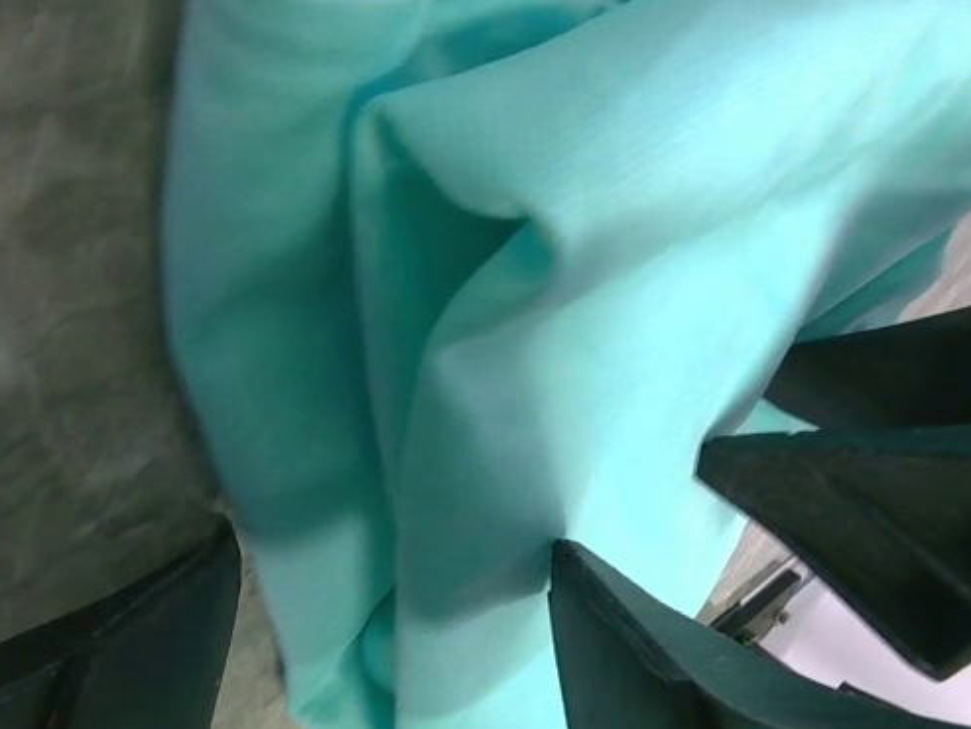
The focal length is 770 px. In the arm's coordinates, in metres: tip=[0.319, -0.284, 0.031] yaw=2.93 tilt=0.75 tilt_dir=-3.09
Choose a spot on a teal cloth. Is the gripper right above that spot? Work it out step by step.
Teal cloth: pixel (507, 239)
Spot straight below the gripper: (388, 553)
Error right in the picture ~ 0.013 m
Error up in the picture ~ 0.064 m
Picture right, in the arm's axes = (cos(yaw), sin(yaw)) = (cos(2.93), sin(2.93)) = (-0.978, 0.210)
Picture up, in the arm's axes = (-sin(yaw), cos(yaw)) = (-0.210, -0.978)
Move = error right * picture right + error up * picture up = 0.013 * (-0.978, 0.210) + 0.064 * (-0.210, -0.978) = (-0.026, -0.060) m
Target = tip + move = (0.319, -0.284) + (-0.026, -0.060) = (0.293, -0.344) m
Length of the move = sqrt((-0.026)**2 + (-0.060)**2) = 0.065 m
Lined up (within 0.02 m)? 0.065 >= 0.02, so no
